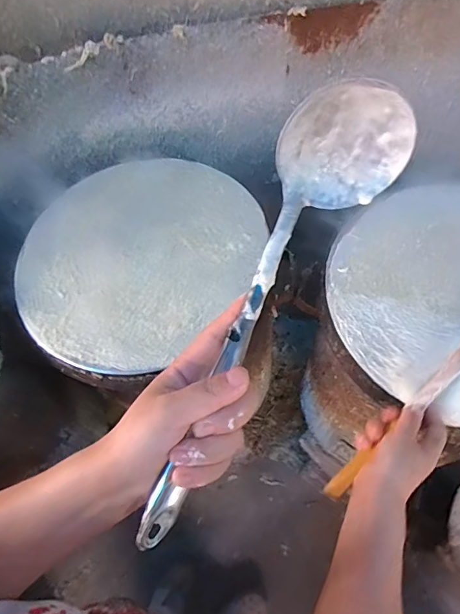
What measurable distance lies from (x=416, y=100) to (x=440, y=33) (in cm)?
11.8

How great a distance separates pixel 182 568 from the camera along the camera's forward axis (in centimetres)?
124.7

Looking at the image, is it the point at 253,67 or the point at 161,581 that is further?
the point at 161,581

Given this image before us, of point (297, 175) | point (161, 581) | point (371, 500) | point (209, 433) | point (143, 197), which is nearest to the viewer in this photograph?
point (209, 433)

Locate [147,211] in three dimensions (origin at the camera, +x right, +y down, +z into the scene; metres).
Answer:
(-0.127, -0.148, 0.672)

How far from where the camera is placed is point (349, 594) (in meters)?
0.372

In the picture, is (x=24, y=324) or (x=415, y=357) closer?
(x=415, y=357)

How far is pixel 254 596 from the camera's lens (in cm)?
114.6

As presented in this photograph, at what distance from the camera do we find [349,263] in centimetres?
62.5

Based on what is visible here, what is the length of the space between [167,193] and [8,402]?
1.259ft

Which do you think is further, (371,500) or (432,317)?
(432,317)

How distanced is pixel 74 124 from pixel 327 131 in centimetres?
59.6

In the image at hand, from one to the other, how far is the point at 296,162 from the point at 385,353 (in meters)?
0.329

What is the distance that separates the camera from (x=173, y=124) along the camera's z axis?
820mm

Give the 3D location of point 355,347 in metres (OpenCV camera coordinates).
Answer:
(0.163, 0.053, 0.567)

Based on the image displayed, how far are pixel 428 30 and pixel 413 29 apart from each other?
27 millimetres

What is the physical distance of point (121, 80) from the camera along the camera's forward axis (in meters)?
0.718

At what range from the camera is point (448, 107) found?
2.776ft

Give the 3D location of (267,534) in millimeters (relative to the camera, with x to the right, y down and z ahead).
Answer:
(109, 660, 1261)

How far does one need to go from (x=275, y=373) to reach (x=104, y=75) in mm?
1016

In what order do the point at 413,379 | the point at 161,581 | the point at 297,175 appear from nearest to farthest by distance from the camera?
the point at 297,175
the point at 413,379
the point at 161,581

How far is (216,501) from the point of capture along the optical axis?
1326 millimetres

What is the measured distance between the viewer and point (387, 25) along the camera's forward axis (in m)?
0.724
